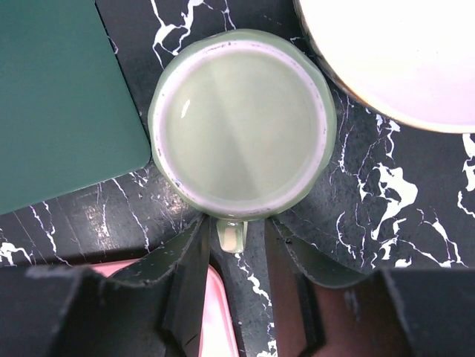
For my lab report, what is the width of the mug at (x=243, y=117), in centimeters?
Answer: Close to 7.6 centimeters.
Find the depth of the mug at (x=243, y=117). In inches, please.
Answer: 4.6 inches or so.
